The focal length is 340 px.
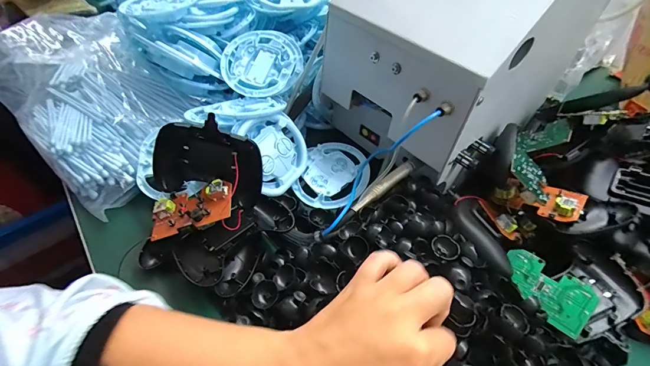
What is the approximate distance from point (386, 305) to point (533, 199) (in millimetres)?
255

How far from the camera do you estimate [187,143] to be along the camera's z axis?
377 mm

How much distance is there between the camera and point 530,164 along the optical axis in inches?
16.21

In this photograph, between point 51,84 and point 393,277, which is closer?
point 393,277

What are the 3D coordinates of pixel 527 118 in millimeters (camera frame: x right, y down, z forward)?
(315, -100, 526)

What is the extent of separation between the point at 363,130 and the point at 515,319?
0.309 metres

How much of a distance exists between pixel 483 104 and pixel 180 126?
0.315 metres

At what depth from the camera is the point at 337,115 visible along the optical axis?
0.552 metres

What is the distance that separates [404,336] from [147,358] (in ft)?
0.474

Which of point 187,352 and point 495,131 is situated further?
point 495,131

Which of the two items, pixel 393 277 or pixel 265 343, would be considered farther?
pixel 393 277

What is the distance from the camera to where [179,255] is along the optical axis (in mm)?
359

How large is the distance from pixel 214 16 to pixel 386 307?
0.492m

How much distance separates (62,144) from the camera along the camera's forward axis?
17.65 inches

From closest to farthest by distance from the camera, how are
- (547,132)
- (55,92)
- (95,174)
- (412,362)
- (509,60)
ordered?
(412,362)
(509,60)
(95,174)
(547,132)
(55,92)

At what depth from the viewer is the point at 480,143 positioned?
40.6 centimetres

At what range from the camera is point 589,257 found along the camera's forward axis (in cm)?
38.8

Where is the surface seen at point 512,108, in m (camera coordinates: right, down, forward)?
(0.242, -0.096, 0.436)

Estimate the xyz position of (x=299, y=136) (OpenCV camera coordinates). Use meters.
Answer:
(-0.035, -0.063, 0.459)

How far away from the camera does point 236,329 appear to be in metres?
0.213

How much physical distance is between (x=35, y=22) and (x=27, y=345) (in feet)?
1.756

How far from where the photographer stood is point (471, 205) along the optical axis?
1.322ft

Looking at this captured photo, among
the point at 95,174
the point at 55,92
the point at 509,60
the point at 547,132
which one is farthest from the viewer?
the point at 55,92
